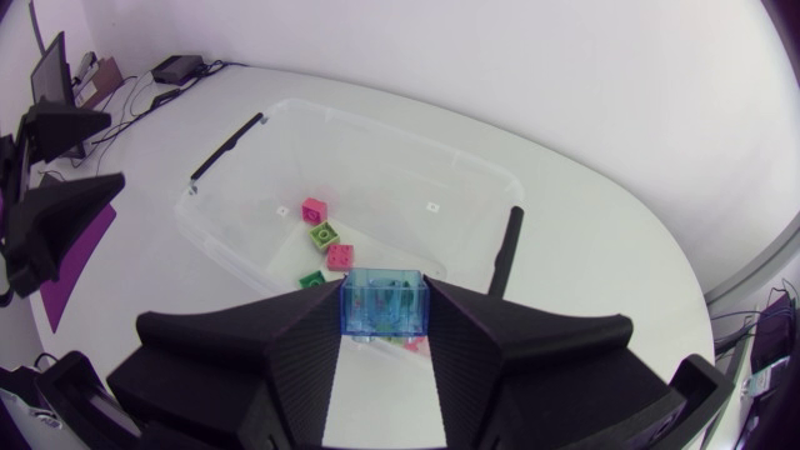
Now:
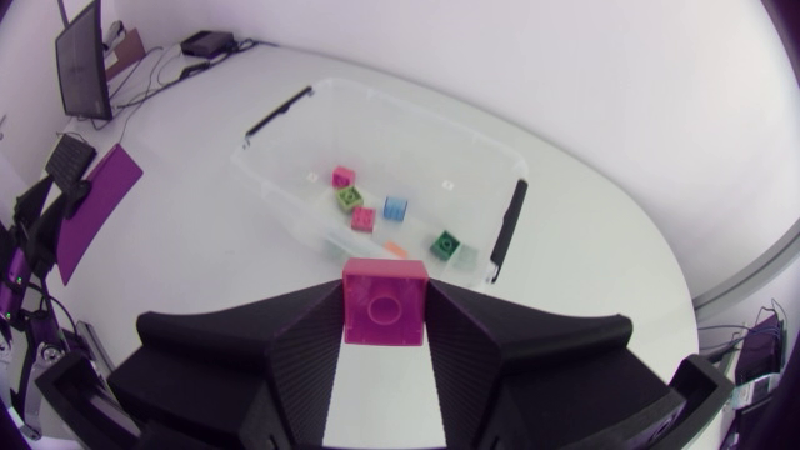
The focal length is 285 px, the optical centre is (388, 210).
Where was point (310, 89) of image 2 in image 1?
[261, 116]
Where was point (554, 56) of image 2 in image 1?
[541, 50]
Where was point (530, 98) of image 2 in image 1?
[519, 98]
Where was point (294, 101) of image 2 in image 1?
[243, 134]
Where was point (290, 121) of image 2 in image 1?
[242, 155]
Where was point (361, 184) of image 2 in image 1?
[335, 216]
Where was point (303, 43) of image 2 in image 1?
[272, 60]
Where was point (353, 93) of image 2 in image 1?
[311, 114]
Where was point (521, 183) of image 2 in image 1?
[516, 209]
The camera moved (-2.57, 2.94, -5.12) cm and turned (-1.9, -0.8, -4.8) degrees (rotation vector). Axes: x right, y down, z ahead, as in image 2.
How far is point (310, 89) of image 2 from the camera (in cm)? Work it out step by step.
Same point in image 1: (261, 116)
Lens distortion: too large to triangulate
Estimated depth ≈ 32.4 cm
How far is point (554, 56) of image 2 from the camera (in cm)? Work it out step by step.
Same point in image 1: (541, 50)
Lens distortion: too large to triangulate
Estimated depth ≈ 43.9 cm
